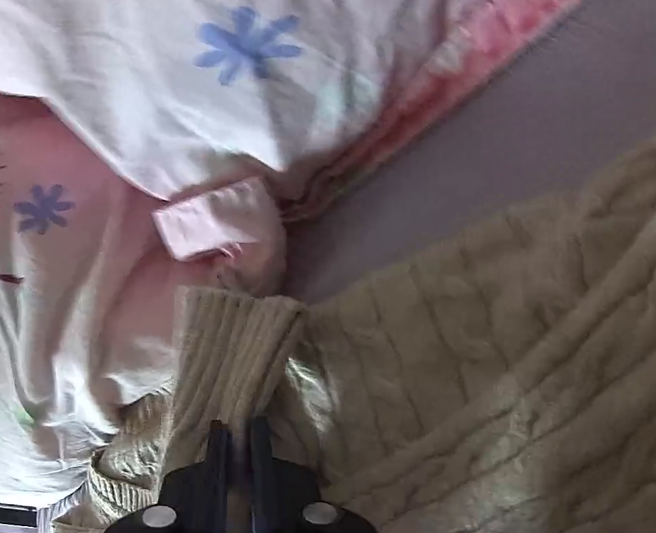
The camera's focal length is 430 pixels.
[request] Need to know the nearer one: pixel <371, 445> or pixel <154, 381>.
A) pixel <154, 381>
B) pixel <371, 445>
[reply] B
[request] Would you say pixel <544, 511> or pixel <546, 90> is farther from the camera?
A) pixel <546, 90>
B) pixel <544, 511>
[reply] A
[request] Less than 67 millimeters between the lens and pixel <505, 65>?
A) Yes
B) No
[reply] B
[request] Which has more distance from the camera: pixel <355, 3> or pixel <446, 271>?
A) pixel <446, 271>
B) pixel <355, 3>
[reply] A
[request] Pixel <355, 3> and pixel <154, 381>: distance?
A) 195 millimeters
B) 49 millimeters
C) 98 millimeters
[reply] A
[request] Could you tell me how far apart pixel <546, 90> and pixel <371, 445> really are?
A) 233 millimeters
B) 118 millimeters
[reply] B
